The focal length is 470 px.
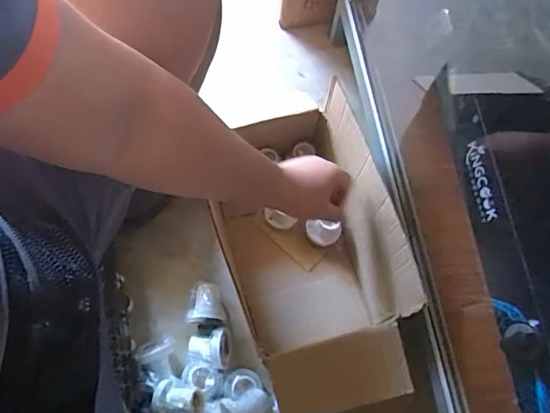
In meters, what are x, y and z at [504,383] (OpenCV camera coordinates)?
(0.271, 0.210, 0.585)

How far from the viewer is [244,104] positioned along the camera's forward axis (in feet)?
2.979

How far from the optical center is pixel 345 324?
71.4cm

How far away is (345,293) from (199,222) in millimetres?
252

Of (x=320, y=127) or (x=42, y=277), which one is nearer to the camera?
(x=42, y=277)

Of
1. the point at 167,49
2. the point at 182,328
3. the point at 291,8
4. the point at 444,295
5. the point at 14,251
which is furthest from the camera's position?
the point at 291,8

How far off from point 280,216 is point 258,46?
0.349 metres

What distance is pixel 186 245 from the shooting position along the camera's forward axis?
750 millimetres

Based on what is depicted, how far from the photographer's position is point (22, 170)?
1.245ft

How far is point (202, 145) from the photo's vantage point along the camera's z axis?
41.2 centimetres

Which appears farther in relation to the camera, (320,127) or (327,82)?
(327,82)

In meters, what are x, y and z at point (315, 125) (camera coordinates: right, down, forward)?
(0.062, -0.124, 0.737)

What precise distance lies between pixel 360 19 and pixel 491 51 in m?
0.285

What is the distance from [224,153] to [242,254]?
0.358 m

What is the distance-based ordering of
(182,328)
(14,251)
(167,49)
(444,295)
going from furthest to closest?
(182,328)
(444,295)
(167,49)
(14,251)

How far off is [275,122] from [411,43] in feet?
1.384

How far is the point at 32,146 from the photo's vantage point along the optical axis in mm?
308

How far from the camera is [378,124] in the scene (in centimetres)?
72.8

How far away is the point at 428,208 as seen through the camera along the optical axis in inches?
26.77

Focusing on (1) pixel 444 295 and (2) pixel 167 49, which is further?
(1) pixel 444 295

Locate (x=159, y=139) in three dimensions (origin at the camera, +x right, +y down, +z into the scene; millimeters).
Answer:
(-92, -54, 373)

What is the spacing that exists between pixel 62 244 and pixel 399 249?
38.5 cm

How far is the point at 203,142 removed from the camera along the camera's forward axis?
0.411m
